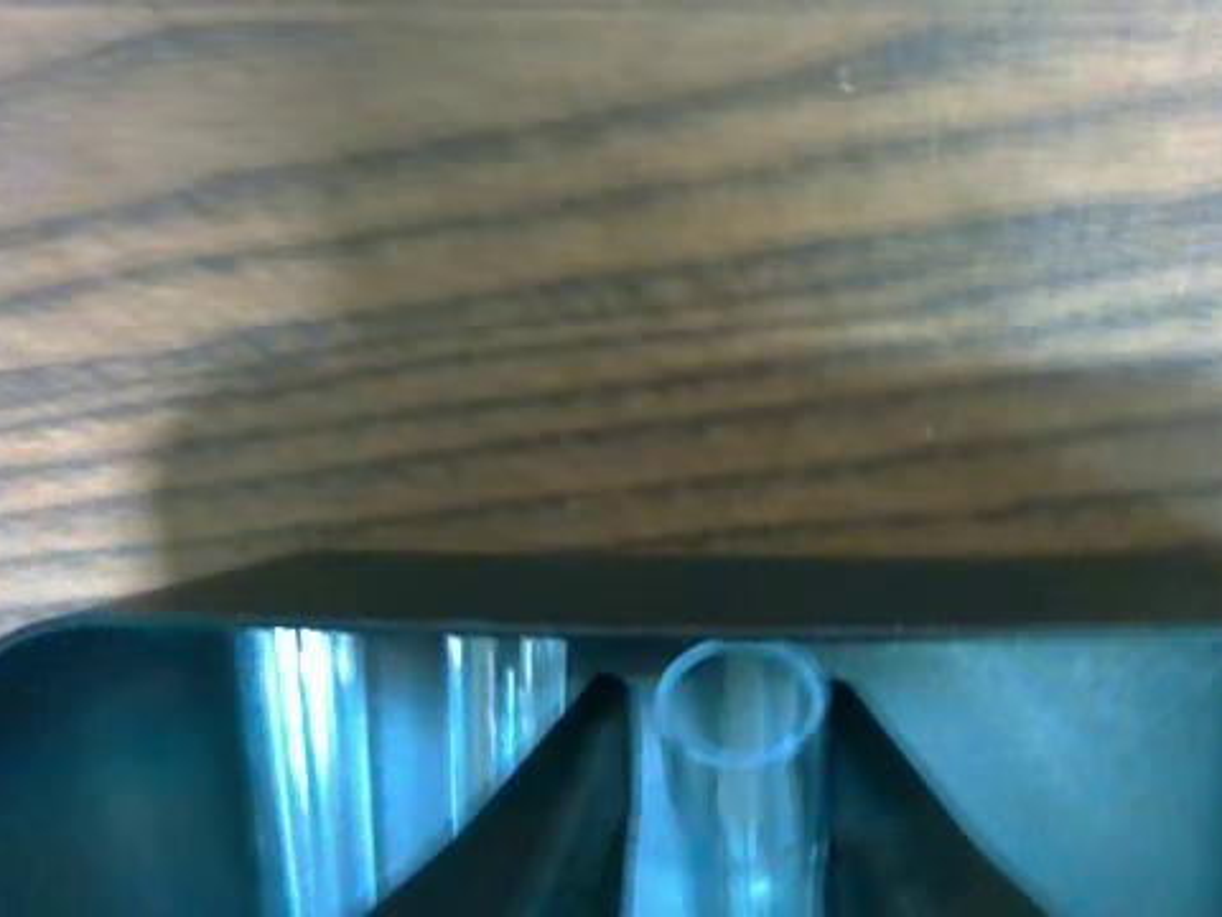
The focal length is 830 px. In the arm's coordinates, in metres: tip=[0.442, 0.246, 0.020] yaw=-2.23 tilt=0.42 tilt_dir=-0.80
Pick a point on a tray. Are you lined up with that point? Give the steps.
Tray: at (673, 592)
Going straight down, the gripper lands at: (729, 640)
Error right in the picture ≈ -0.007 m
Error up in the picture ≈ 0.012 m
Picture right, in the arm's axes = (cos(yaw), sin(yaw)) = (cos(-2.23), sin(-2.23)) = (-0.612, -0.790)
Picture up, in the arm's axes = (-sin(yaw), cos(yaw)) = (0.790, -0.612)
Move = error right × picture right + error up × picture up = -0.007 × (-0.612, -0.790) + 0.012 × (0.790, -0.612) = (0.014, -0.002) m
New position = tip + move = (0.442, 0.246) + (0.014, -0.002) = (0.456, 0.244) m
Distance to move = √(0.014² + (-0.002)²) = 0.014 m
Lined up (within 0.02 m)? 0.014 < 0.02, so yes
